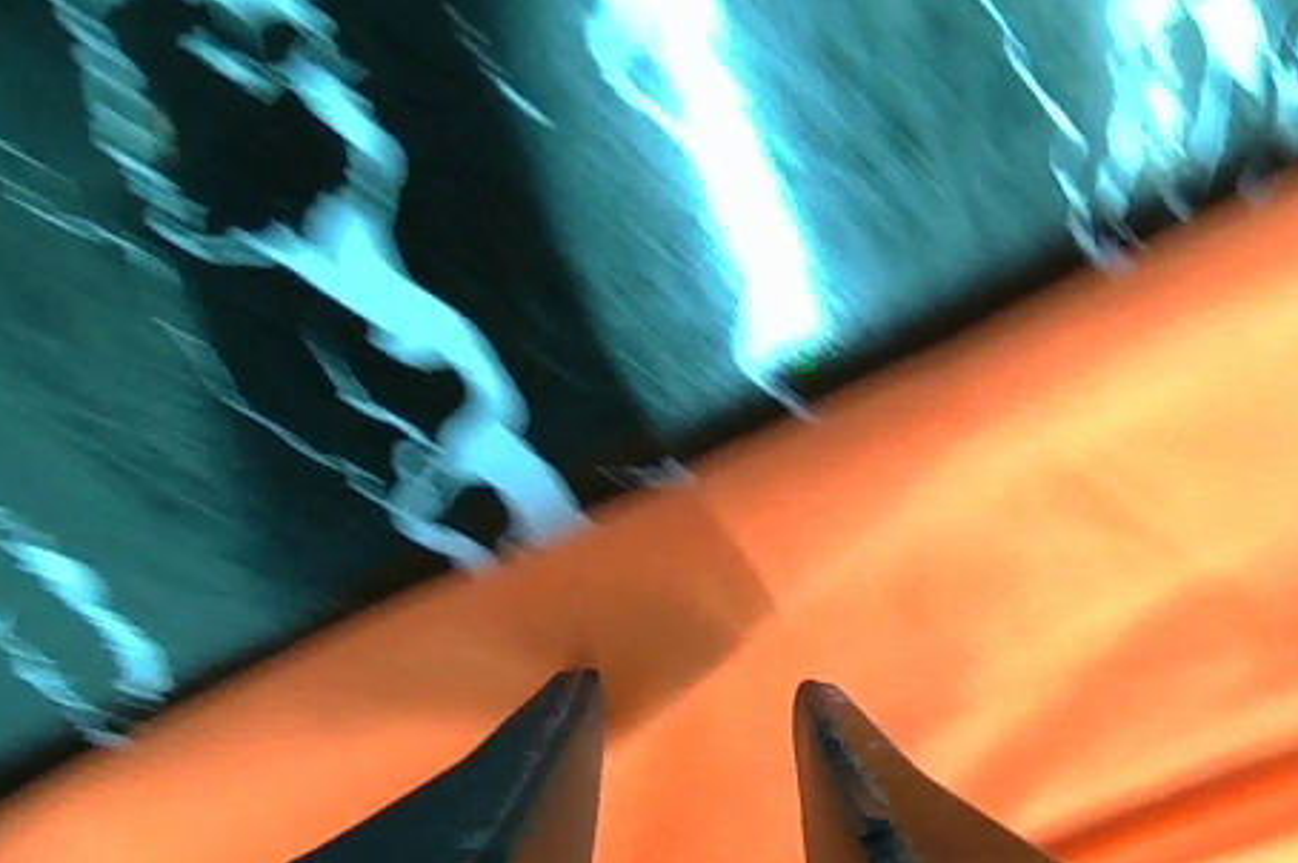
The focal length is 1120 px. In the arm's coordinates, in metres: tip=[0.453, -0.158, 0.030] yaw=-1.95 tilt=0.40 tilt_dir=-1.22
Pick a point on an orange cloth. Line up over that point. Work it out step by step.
Orange cloth: pixel (1216, 561)
Spot straight below the gripper: (669, 641)
Gap right in the image ≈ 0.093 m
Gap up in the image ≈ -0.003 m
Image right, in the arm's axes = (cos(yaw), sin(yaw)) = (cos(-1.95), sin(-1.95)) = (-0.370, -0.929)
Image up, in the arm's axes = (-sin(yaw), cos(yaw)) = (0.929, -0.370)
Move = gap right · image right + gap up · image up = 0.093 · (-0.370, -0.929) + (-0.003) · (0.929, -0.370) = (-0.037, -0.085) m
Goal = tip + move = (0.453, -0.158) + (-0.037, -0.085) = (0.416, -0.243) m
Distance to move = √((-0.037)² + (-0.085)²) = 0.093 m
Already lined up (within 0.02 m)? 0.093 ≥ 0.02, so no
